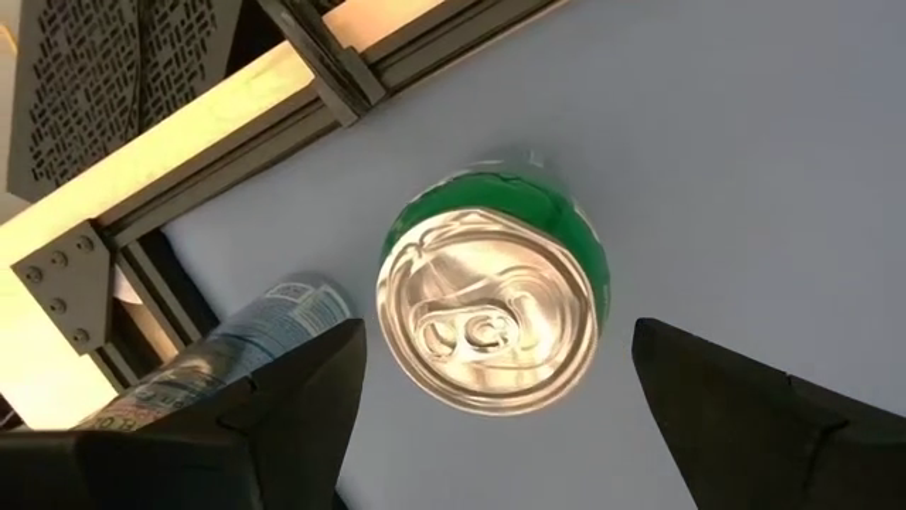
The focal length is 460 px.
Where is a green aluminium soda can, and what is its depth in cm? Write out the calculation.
Location: (496, 276)
Edges: (434, 186), (553, 400)
Span in the image = √((553 − 434)² + (400 − 186)²) = 245 px
Physical span ≈ 6.0 cm
Depth = focal length × physical span / span in the image = 460 × 6.0 / 245 = 11.3 cm
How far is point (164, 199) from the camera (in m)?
0.23
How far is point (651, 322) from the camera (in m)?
0.10
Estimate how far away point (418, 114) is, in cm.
21.4
